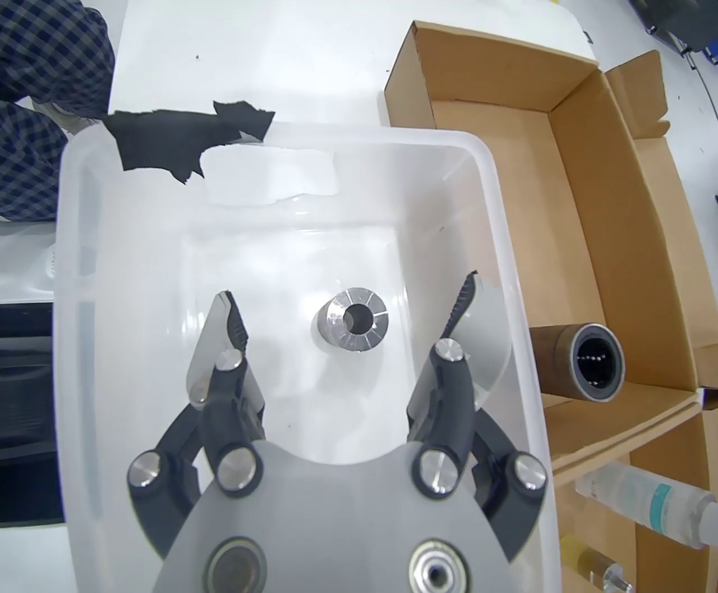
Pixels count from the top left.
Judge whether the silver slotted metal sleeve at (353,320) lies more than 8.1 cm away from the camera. Yes.
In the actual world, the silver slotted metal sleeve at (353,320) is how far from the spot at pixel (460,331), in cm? Roughly 7.7 cm.
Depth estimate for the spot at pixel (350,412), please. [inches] About 7.7 in.
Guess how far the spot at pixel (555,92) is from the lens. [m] Somewhere near 0.261 m.
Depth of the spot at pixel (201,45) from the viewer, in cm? I'd say 22.7 cm.
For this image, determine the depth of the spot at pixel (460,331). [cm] The camera is 9.4 cm from the spot at pixel (460,331).
